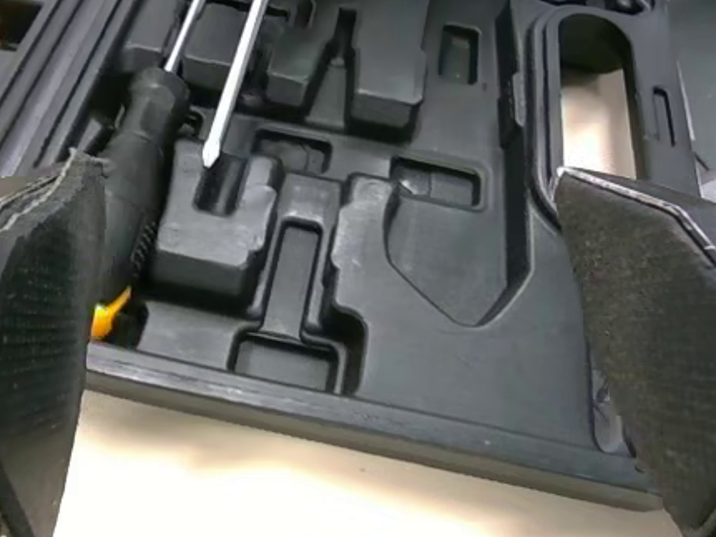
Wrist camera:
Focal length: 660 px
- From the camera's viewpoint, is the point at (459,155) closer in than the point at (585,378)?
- No.
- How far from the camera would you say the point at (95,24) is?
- 202 millimeters.
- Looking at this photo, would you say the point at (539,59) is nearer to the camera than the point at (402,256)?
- No.
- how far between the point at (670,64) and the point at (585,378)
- 134 millimeters.
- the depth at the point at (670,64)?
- 239 millimeters.
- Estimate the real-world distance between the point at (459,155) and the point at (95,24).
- 127 millimeters.
